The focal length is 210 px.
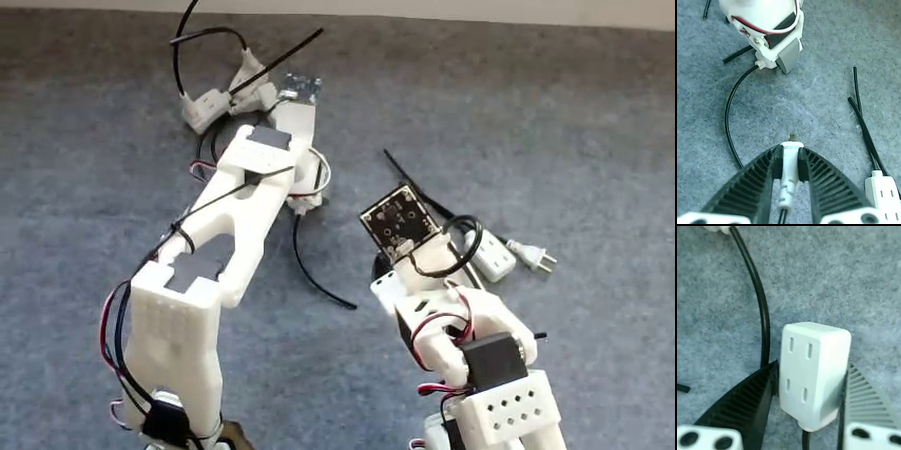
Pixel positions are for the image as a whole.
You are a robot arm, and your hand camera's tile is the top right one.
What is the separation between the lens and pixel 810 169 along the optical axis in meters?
0.106

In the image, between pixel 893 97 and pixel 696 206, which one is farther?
pixel 893 97

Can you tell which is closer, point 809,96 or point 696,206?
point 696,206

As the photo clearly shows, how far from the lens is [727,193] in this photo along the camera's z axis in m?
0.087

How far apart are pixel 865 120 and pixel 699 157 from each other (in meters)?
0.185

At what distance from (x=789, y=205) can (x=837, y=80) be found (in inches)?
7.62

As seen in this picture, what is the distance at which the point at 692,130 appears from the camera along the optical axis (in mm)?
210

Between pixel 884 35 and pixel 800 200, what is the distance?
0.871 feet

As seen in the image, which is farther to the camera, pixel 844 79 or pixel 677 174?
pixel 844 79

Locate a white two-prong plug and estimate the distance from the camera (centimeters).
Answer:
(790, 174), 11.8 centimeters

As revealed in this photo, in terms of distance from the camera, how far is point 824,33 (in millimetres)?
288

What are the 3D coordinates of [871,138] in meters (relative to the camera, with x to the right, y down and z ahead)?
(0.095, 0.031, 0.237)

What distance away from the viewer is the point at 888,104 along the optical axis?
26.8 centimetres

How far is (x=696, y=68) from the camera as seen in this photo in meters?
0.234

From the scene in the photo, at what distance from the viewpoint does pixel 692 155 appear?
0.659ft

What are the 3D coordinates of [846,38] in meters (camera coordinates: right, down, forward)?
(0.082, -0.104, 0.294)

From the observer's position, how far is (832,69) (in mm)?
269

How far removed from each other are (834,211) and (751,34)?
0.144 m
